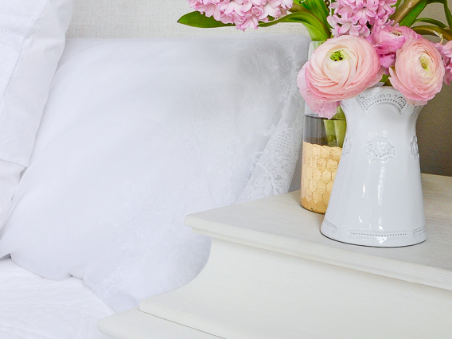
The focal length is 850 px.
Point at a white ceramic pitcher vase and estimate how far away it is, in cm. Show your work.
Pixel: (377, 173)
Edges: (373, 246), (383, 86)
Span in pixels = √((383 - 373)² + (246 - 86)²) = 160 px
Actual span ≈ 18.2 cm
Distance = focal length · actual span / span in pixels = 850 · 18.2 / 160 = 96.7 cm
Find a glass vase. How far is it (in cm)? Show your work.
Pixel: (320, 158)
Edges: (312, 212), (326, 118)
Span in pixels = √((326 - 312)² + (212 - 118)²) = 95 px
Actual span ≈ 12.3 cm
Distance = focal length · actual span / span in pixels = 850 · 12.3 / 95 = 110.1 cm
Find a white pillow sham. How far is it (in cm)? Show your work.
Pixel: (152, 154)
Edges: (18, 263), (294, 36)
Span in pixels = √((294 - 18)² + (263 - 36)²) = 357 px
Actual span ≈ 53.0 cm
Distance = focal length · actual span / span in pixels = 850 · 53.0 / 357 = 126.2 cm
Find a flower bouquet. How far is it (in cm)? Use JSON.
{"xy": [372, 42], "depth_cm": 98.6}
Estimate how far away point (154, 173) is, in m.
1.213
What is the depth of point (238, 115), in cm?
128.0
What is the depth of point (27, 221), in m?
1.246
